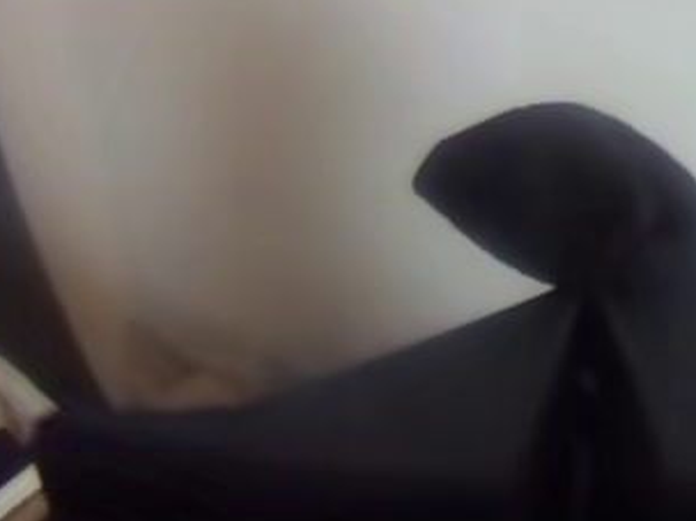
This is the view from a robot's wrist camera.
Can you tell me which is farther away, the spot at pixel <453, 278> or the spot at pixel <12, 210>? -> The spot at pixel <12, 210>
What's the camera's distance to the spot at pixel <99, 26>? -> 94.4cm
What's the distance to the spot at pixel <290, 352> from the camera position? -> 97.2cm
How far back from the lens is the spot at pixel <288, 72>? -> 70.5cm
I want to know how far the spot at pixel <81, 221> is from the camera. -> 132.9cm
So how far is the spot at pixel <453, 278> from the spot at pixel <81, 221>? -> 85.8cm
